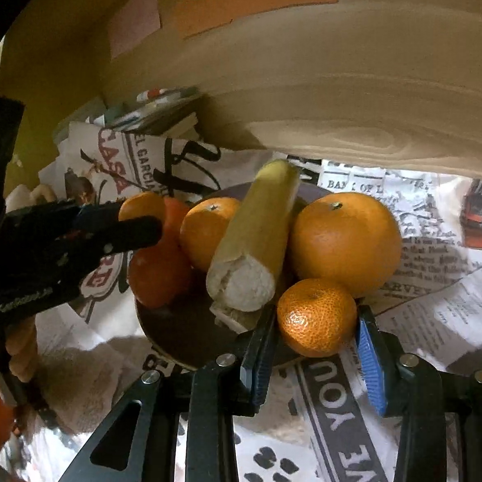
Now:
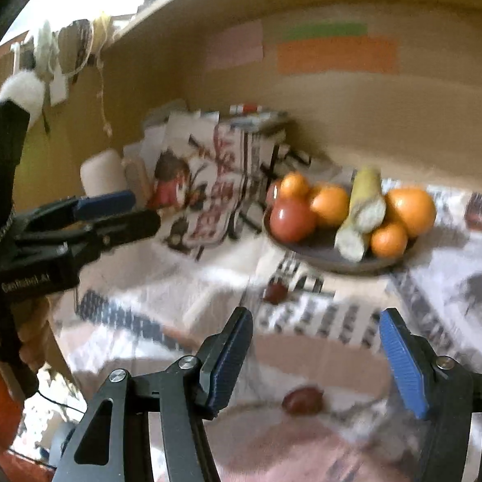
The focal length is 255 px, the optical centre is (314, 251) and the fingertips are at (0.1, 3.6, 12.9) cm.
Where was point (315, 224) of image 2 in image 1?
[191, 278]
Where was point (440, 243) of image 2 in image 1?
[418, 277]
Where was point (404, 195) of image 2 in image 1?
[326, 227]
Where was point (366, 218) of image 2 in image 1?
[240, 290]
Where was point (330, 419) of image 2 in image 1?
out of view
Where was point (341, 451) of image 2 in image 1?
out of view
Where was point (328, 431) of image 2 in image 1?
out of view
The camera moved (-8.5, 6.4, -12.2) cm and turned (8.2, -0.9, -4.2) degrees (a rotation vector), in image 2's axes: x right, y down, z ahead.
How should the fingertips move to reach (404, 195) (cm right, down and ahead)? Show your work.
Same point in image 1: (326, 227)
Lens distortion: too large to triangulate
Depth by eye ≈ 25.1 cm
Right of the camera ≈ 9.5 cm
Down from the camera ≈ -5.9 cm
Offset = (right, down, depth) - fingertips = (9.5, -5.9, 25.1) - (0.1, 3.6, 12.9) = (9.4, -9.5, 12.2) cm
Would closing now pinch that exact spot? no
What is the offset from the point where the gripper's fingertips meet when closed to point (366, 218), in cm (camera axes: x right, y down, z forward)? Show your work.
Same point in image 1: (240, 290)
Lens distortion: small
Corrected for the turn = (240, 290) rotated by (-8.2, 0.9, 4.2) degrees = (238, 323)
Parallax in x = 238 - 366 = -128 px
Pixels from centre = 238 - 314 = -76 px
Depth = (focal length × move right - pixels from centre × move ahead) / parallax = (255 × (-8.5) - (-76) × (-12.2)) / (-128) = (-2167.5 - 927.2) / (-128) = -3094.7 / (-128) = 24.2 cm
Right of the camera ≈ 5.0 cm
Down from the camera ≈ -3.3 cm
Offset = (right, down, depth) - fingertips = (5.0, -3.3, 24.2) - (0.1, 3.6, 12.9) = (4.9, -6.9, 11.3) cm
Would closing now pinch that exact spot? no
